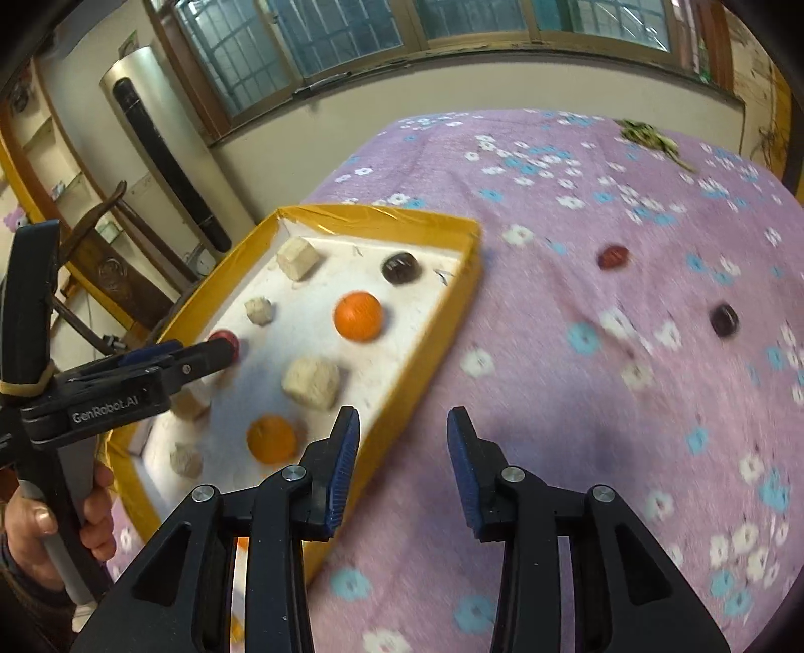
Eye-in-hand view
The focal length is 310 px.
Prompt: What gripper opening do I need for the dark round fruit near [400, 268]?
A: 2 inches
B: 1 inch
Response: B

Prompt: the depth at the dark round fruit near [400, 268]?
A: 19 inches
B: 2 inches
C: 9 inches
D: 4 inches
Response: C

